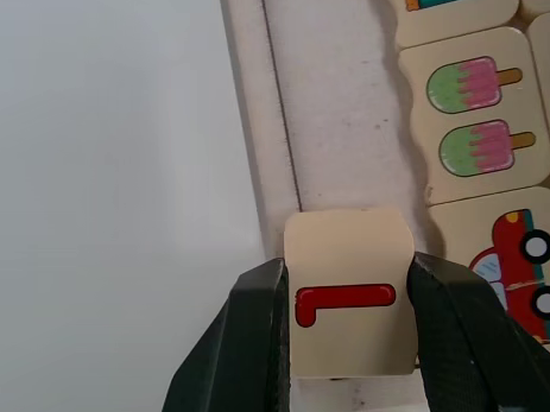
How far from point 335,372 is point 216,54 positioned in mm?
80

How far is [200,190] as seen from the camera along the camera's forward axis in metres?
0.119

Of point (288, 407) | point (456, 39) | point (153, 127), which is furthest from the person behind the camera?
point (153, 127)

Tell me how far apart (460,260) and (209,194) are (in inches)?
2.41

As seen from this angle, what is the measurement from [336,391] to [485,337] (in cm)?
5.1

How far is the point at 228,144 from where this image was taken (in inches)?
4.61

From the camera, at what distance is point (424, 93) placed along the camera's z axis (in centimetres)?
10.3

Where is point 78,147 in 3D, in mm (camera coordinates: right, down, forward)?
(-51, -15, 126)

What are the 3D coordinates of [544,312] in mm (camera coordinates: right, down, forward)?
(58, 23, 96)

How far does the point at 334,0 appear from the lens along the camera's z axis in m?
0.111

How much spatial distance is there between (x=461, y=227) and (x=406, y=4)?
0.169ft

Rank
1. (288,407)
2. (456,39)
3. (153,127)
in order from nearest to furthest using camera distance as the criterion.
1. (288,407)
2. (456,39)
3. (153,127)

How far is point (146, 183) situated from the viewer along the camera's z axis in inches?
4.80

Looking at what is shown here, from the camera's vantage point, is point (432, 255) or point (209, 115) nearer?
point (432, 255)

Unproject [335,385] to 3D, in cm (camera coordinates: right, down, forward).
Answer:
(1.4, 4.2, 10.8)

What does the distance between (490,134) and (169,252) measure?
3.19 inches

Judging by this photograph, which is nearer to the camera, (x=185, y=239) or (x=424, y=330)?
(x=424, y=330)

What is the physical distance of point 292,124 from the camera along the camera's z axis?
4.44 inches

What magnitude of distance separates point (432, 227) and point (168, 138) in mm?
68

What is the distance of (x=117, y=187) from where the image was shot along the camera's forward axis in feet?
0.406

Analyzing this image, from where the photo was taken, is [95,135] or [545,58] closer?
[545,58]

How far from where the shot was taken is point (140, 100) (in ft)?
0.404

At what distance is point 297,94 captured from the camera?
4.43 inches
